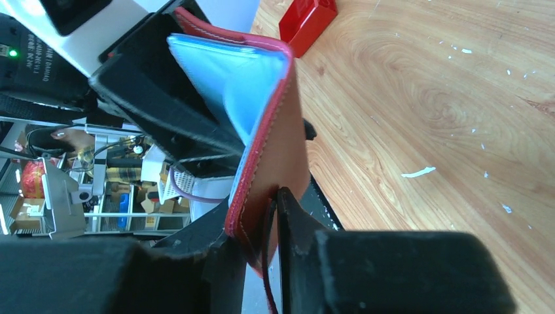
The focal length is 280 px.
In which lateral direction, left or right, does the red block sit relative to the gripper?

Right.

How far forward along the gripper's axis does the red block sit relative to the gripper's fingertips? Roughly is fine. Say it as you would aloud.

Twelve inches.

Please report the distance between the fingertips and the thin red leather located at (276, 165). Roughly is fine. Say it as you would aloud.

One inch.

